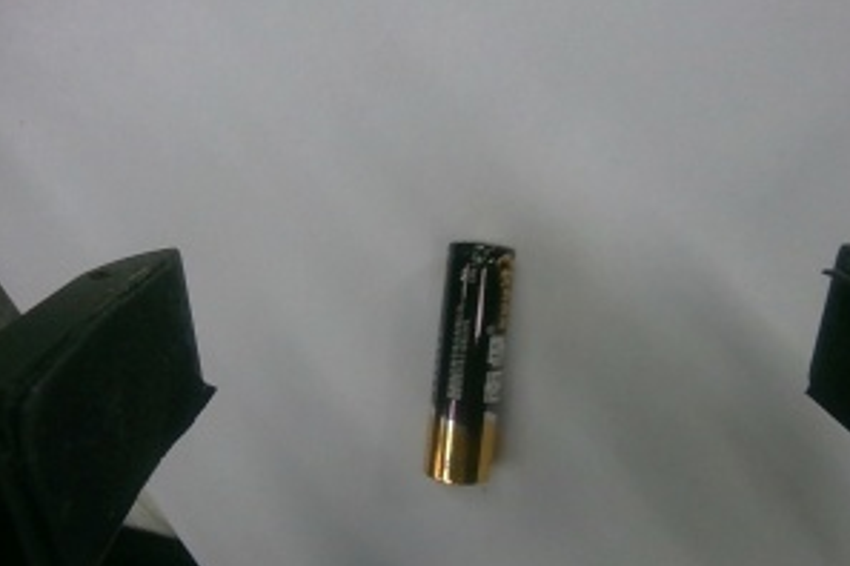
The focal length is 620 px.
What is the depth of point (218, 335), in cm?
15.2
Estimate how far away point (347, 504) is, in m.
0.143
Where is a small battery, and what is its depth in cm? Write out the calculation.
Position in the image: (470, 361)
Edges: (460, 485), (481, 243)
Apparent span = sqrt((481 - 460)**2 + (485 - 243)**2) = 243 px
True span ~ 4.9 cm
Distance = focal length * true span / apparent span = 620 * 4.9 / 243 = 12.5 cm
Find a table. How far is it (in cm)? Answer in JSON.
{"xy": [651, 95], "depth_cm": 13.0}
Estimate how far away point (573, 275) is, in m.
0.133
